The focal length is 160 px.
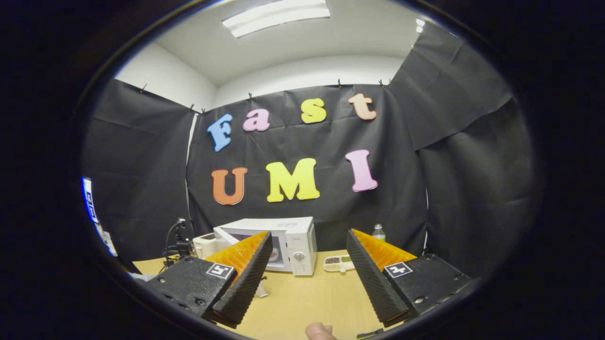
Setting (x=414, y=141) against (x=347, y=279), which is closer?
(x=347, y=279)

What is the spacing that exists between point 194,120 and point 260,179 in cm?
103.6

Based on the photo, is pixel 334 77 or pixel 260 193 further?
pixel 334 77

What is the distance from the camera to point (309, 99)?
3.759ft

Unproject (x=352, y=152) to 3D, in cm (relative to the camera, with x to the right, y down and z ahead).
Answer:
(34.3, -16.4, 101.3)

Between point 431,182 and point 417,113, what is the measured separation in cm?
56.1

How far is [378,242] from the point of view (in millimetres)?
118

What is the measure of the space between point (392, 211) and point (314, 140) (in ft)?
2.655

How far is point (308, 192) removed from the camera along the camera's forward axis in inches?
39.76

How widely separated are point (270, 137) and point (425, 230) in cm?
146.3

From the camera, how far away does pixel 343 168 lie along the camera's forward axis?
1.006 m

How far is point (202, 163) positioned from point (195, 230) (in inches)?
26.74

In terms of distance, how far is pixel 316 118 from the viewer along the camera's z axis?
3.665 feet

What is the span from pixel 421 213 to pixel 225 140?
67.01 inches

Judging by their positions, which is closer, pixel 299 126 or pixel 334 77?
pixel 299 126

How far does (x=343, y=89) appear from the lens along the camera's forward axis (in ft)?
3.745

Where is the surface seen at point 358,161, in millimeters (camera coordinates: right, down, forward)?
(377, -91, 995)

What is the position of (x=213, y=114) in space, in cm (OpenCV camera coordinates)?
(-88.2, -65.2, 119.5)

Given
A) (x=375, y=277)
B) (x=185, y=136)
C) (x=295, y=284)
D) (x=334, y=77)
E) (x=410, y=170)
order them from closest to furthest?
(x=375, y=277)
(x=295, y=284)
(x=410, y=170)
(x=185, y=136)
(x=334, y=77)

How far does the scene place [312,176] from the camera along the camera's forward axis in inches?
40.55

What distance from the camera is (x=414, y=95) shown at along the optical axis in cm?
72.7

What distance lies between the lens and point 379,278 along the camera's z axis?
67 mm

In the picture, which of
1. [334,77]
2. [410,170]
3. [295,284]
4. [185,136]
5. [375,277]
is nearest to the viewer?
[375,277]
